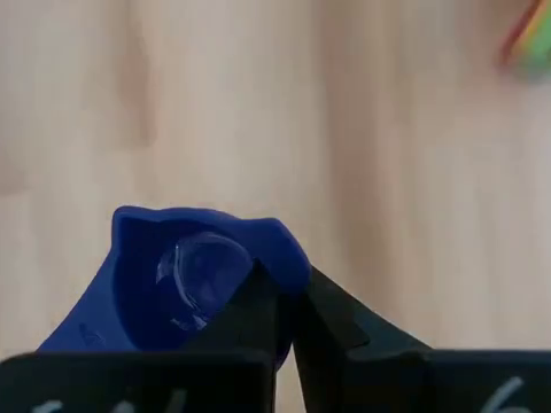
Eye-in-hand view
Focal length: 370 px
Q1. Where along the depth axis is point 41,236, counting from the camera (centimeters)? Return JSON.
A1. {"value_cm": 23.9}

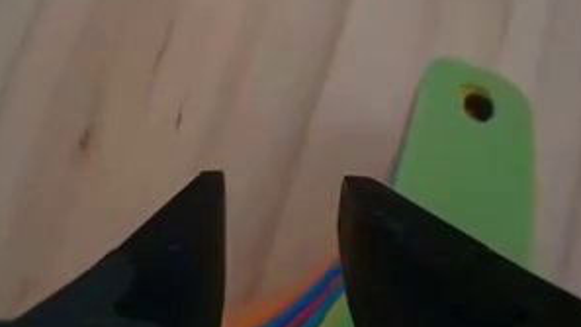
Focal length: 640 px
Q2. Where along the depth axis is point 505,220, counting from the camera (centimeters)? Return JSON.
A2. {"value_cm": 14.9}

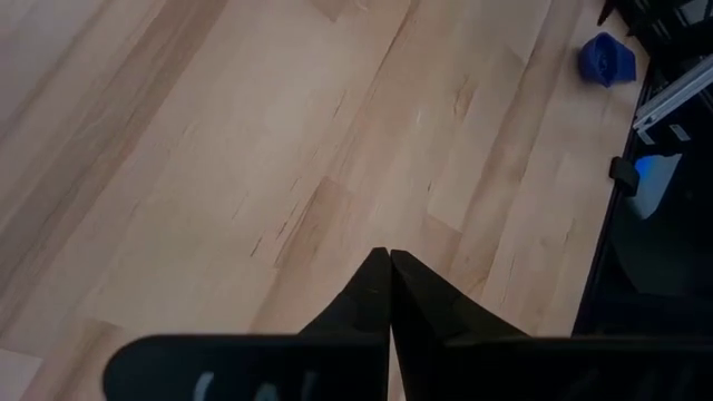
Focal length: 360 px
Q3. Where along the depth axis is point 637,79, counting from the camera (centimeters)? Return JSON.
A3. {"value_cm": 45.9}

